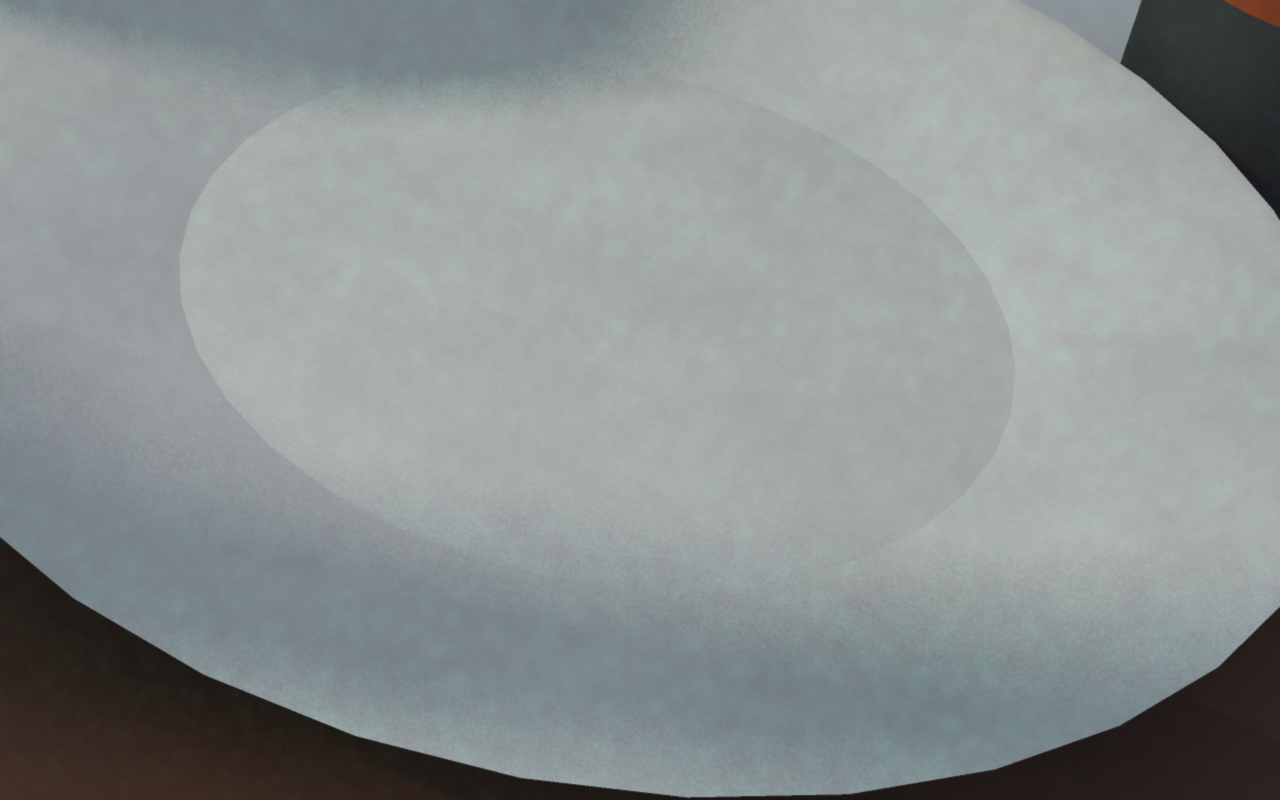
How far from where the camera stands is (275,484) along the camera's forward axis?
367mm

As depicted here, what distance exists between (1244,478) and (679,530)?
92mm

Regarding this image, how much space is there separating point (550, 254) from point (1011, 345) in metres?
0.083

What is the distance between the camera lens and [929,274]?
1.446ft

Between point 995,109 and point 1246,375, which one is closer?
point 1246,375

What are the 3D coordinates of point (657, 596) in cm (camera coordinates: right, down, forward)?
(0.3, 2.9, 36.4)

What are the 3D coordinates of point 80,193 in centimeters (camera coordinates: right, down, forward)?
(-9.4, -3.5, 40.8)

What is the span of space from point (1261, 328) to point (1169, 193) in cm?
4.1

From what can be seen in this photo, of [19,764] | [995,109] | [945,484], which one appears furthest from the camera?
[995,109]

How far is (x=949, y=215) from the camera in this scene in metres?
0.455

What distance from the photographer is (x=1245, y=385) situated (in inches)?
16.21

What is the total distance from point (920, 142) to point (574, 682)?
0.171m

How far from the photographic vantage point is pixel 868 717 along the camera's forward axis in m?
0.337

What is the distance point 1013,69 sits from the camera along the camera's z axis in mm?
480

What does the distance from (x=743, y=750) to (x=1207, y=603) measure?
82 mm

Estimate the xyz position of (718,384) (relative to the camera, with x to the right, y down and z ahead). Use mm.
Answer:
(13, -3, 406)

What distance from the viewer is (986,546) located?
381mm

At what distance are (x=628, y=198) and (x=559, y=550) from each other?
0.096 meters

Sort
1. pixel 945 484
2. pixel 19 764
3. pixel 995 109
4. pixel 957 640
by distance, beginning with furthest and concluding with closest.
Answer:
pixel 995 109, pixel 945 484, pixel 957 640, pixel 19 764

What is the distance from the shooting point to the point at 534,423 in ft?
1.283

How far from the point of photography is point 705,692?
1.112 feet

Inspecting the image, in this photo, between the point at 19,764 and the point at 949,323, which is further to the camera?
the point at 949,323
